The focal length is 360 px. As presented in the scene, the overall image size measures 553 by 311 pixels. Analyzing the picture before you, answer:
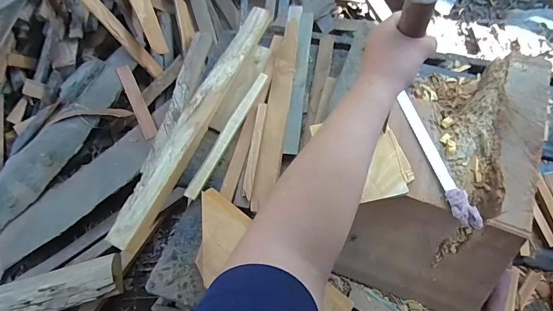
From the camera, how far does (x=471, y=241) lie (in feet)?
1.847

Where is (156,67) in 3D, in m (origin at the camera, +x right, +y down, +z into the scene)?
(-0.454, -0.336, 1.393)

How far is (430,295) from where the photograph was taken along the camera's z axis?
62.4 cm

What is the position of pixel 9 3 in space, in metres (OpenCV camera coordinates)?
(-0.919, -0.527, 1.284)

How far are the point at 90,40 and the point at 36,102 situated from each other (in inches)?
12.02

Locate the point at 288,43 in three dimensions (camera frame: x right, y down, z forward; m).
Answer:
(0.029, -0.266, 0.842)

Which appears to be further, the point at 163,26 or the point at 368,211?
the point at 163,26

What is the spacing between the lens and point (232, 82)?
0.818 meters

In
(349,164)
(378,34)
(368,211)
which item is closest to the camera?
(349,164)

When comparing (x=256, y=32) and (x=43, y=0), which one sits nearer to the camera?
(x=256, y=32)

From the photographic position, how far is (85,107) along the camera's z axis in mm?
1317

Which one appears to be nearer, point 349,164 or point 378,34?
point 349,164

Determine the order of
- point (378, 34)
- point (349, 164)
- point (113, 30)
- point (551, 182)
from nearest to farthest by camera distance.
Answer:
point (349, 164), point (378, 34), point (551, 182), point (113, 30)

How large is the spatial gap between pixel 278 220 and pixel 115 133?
1.334 meters

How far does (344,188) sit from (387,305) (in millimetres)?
416

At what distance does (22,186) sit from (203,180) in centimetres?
87.9

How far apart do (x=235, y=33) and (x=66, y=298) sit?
916 mm

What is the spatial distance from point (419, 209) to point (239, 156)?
380 millimetres

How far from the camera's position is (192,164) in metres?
0.778

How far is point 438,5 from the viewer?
5.149ft

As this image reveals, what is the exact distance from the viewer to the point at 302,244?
284mm

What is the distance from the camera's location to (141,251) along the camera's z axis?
4.201ft

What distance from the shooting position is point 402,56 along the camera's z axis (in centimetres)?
38.8
